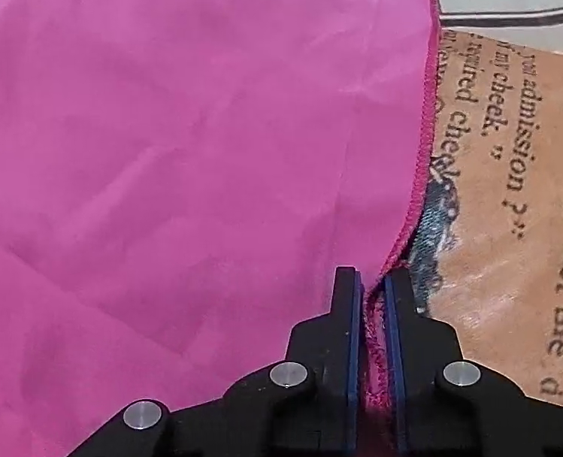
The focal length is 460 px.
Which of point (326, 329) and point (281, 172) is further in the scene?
point (281, 172)

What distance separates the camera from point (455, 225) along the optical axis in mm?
127

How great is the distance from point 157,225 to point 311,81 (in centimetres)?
7.0

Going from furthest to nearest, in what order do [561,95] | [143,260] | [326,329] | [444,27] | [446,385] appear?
[444,27], [561,95], [143,260], [326,329], [446,385]

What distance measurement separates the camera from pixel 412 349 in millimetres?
88

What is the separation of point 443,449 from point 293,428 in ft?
0.081

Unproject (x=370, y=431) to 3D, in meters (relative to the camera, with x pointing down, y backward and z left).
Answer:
(0.046, -0.096, -0.018)

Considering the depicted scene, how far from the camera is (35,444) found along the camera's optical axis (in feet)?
0.319

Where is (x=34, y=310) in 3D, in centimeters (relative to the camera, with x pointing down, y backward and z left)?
(2.3, -11.2, 6.7)

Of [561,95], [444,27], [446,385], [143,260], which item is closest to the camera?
[446,385]

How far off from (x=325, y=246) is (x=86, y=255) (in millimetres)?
66

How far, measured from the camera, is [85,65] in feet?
0.478

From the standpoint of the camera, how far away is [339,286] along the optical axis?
109 millimetres

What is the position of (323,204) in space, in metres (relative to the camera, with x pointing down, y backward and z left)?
(-0.007, -0.130, -0.012)

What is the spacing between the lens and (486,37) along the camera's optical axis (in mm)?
165

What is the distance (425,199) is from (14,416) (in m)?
0.131

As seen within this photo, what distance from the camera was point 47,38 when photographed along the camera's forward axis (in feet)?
0.485

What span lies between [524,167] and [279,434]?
0.109 m

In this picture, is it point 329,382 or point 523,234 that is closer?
point 329,382

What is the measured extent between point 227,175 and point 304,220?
0.027 meters

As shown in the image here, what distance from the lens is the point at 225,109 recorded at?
145 mm

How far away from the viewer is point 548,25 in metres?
0.165
